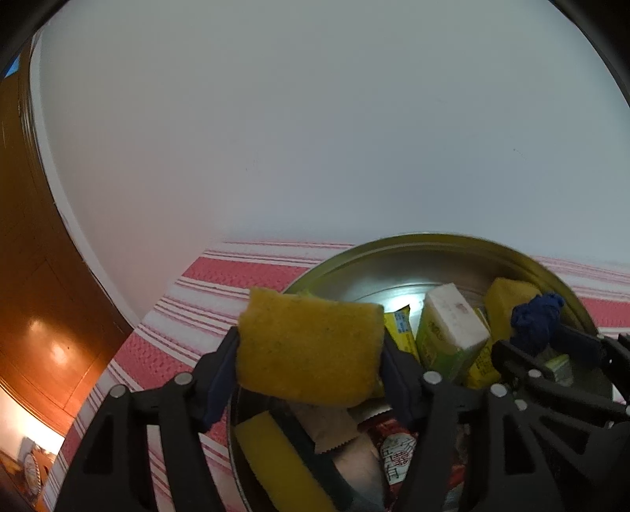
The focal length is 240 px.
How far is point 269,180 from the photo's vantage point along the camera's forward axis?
0.317 metres

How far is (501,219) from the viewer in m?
0.221

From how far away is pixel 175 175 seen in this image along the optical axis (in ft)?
1.211

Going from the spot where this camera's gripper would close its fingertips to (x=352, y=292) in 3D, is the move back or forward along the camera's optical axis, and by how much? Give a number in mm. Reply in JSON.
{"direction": "forward", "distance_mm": 78}

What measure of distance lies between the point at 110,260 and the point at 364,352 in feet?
3.587

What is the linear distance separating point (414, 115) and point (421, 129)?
18mm

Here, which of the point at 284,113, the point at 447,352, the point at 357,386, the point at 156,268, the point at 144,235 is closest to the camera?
the point at 357,386

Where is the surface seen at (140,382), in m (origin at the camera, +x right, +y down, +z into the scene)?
(-0.186, 0.128, 0.198)

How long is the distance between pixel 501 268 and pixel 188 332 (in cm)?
33.4

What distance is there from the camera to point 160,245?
0.524 m

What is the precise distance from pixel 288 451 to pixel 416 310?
0.156m

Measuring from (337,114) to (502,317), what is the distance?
0.257m

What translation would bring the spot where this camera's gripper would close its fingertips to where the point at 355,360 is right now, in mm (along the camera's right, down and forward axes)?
(20, 3, -39)

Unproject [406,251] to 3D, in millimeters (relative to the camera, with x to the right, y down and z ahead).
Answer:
(90, -14, 207)

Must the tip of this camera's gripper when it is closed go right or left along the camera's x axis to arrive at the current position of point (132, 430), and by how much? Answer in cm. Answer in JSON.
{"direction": "left", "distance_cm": 5.2}

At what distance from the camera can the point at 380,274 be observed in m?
0.211

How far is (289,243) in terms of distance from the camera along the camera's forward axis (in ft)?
1.223

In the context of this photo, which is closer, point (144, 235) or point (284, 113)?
point (284, 113)

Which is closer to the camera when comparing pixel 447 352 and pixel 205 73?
pixel 447 352

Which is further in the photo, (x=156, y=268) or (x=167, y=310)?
(x=156, y=268)

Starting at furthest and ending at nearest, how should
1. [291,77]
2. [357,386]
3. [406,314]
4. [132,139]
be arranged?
[132,139]
[291,77]
[406,314]
[357,386]

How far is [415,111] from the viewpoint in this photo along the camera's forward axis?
7.70 inches

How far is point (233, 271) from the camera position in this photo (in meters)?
0.340

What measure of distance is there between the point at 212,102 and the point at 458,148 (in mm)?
321

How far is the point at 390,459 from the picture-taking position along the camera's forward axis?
101 mm

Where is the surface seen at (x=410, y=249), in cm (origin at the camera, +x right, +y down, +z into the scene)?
(9.3, -1.6, 20.6)

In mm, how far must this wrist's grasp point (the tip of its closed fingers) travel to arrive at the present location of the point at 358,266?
99
